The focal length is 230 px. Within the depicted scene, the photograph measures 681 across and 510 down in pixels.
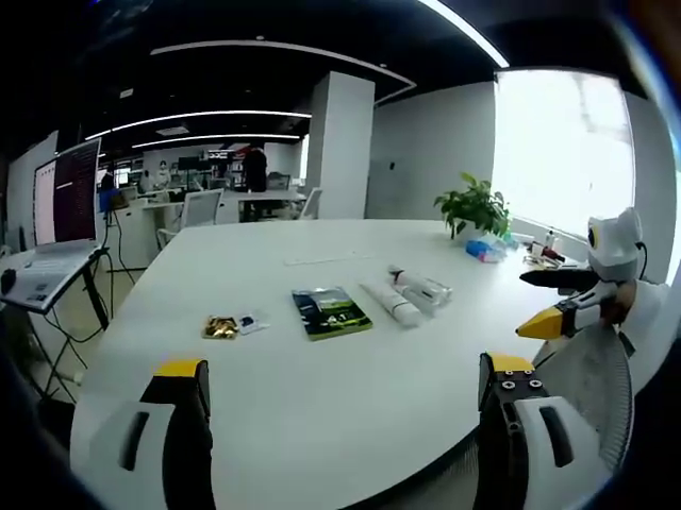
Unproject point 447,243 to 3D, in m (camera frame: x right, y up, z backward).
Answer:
(0.501, 0.052, -1.018)

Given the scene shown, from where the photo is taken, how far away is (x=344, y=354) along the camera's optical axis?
0.322 m

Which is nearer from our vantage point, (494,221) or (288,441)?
(288,441)

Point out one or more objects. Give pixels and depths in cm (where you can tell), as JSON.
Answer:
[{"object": "large white table", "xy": [318, 404], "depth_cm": 23.0}, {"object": "white tube", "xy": [389, 303], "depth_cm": 43.8}, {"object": "potted plant", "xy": [475, 207], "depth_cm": 91.9}, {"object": "small gold packet", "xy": [221, 328], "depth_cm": 33.5}, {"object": "open laptop", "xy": [59, 228]}, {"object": "green booklet", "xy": [331, 312], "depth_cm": 42.0}]

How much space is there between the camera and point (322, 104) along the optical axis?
2.832m

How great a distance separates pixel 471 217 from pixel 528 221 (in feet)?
5.213

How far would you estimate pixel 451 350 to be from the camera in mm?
331

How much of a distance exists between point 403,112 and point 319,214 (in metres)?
2.380

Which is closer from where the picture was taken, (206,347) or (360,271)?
(206,347)

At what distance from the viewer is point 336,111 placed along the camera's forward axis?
279.2cm

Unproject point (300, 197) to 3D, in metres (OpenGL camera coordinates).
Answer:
(-0.562, 0.736, -2.784)

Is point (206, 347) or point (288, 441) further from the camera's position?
point (206, 347)

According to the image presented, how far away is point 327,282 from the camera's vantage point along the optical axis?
0.552 metres

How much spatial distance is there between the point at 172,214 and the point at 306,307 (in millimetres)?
2616

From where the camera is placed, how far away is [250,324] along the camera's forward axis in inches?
14.26

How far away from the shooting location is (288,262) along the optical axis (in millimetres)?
646

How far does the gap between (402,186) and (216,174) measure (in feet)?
11.862

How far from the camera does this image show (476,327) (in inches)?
15.28
